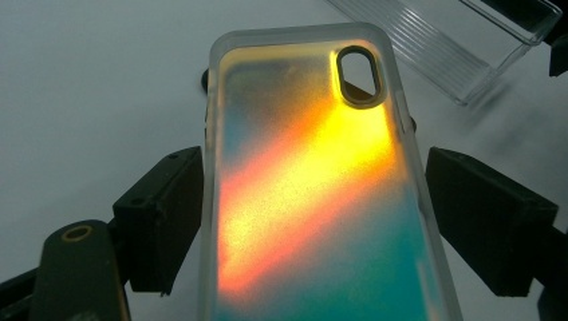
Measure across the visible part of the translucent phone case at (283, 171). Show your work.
Actual size ≈ 6.3 cm
Edges: (205, 171), (422, 171)
Size in the image = 422 - 205 = 217 px
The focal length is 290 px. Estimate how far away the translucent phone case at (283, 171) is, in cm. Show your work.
Distance from the camera = focal length * actual size / size in the image = 290 * 6.3 / 217 = 8.4 cm
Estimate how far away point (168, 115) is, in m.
0.200
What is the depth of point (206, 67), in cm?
23.1
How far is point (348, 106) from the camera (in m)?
0.095
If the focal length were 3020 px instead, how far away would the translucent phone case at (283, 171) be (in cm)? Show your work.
Distance from the camera = focal length * actual size / size in the image = 3020 * 6.3 / 217 = 87.7 cm
